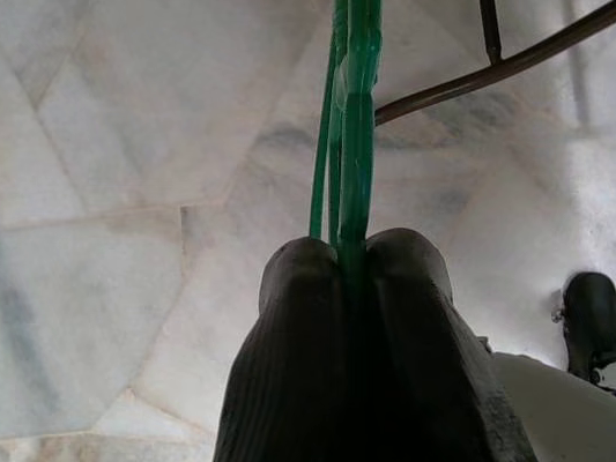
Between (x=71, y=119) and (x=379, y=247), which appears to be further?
(x=71, y=119)

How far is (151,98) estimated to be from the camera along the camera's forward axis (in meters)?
0.713

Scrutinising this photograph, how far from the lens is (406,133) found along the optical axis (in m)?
0.662

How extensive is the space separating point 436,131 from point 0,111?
2.201 ft

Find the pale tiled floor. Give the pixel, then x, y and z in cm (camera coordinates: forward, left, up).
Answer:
(80, 162), at (71.9, 34.7, 10.5)

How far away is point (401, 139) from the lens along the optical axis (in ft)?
2.173

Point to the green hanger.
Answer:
(348,105)

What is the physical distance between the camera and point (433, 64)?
0.660 metres

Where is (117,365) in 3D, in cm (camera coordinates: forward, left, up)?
(69.4, 28.1, -19.9)

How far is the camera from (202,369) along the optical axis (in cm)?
67.9

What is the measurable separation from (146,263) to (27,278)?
191 millimetres

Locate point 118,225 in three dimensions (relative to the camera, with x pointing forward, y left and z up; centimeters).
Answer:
(70.5, 28.4, 0.7)

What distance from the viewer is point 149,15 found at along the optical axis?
725 millimetres

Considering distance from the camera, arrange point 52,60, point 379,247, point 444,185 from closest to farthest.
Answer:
point 379,247
point 444,185
point 52,60

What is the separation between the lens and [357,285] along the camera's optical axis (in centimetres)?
7.8

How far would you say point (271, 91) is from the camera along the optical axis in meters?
0.693

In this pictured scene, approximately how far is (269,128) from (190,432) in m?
0.456

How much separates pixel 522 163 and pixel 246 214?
397 mm

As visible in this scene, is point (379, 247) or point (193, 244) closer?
point (379, 247)
